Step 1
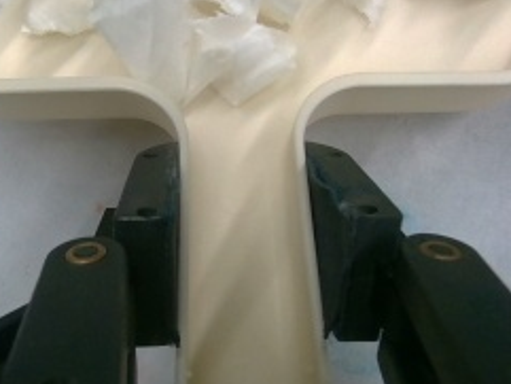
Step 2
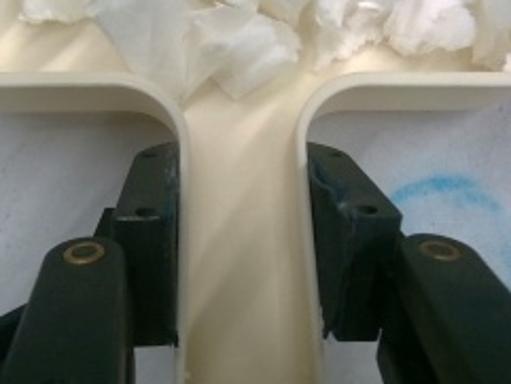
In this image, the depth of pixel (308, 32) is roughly 0.113 meters.
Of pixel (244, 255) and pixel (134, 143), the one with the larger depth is pixel (134, 143).
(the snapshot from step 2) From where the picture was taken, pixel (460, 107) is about 0.107 meters away.
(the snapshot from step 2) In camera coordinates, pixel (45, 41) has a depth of 0.113 meters.
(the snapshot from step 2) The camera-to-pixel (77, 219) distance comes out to 0.116 meters.
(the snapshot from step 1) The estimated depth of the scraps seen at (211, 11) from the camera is 0.111 meters.
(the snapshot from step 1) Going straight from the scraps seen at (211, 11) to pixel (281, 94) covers 0.026 meters.
